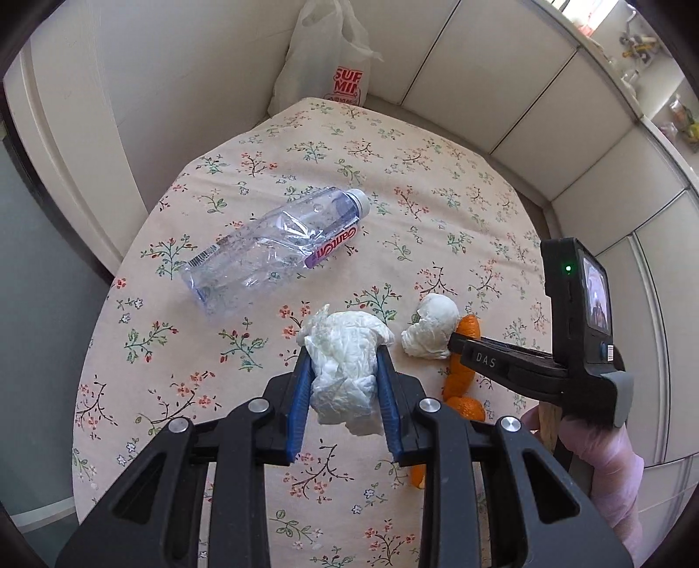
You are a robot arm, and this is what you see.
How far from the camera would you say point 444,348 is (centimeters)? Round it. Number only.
24
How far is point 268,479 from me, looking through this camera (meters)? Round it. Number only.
0.16
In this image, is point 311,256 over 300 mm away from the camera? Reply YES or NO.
NO
